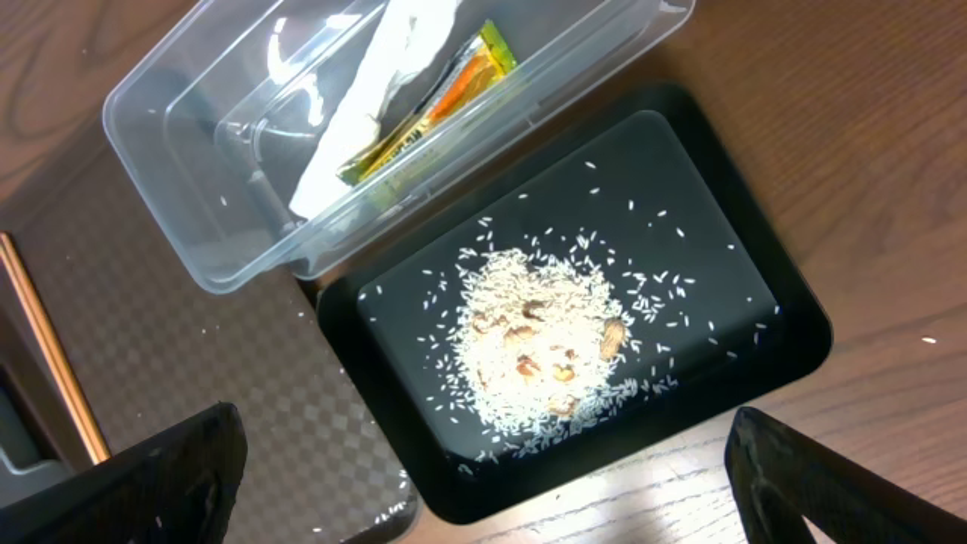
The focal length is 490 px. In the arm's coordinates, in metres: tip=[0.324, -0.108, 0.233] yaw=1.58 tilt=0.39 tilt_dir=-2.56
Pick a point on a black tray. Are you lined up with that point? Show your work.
Black tray: pixel (645, 153)
Going straight down, the gripper lands at: (560, 288)
Error right in the picture ≈ 0.052 m
Error up in the picture ≈ 0.088 m
Picture right, in the arm's axes = (cos(yaw), sin(yaw)) = (cos(1.58), sin(1.58)) = (-0.009, 1.000)
Picture up, in the arm's axes = (-sin(yaw), cos(yaw)) = (-1.000, -0.009)
Move = error right × picture right + error up × picture up = 0.052 × (-0.009, 1.000) + 0.088 × (-1.000, -0.009) = (-0.088, 0.051) m
New position = tip + move = (0.324, -0.108) + (-0.088, 0.051) = (0.236, -0.057) m
Length of the move = √((-0.088)² + 0.051²) = 0.102 m
Lined up (within 0.02 m)? 0.102 ≥ 0.02, so no
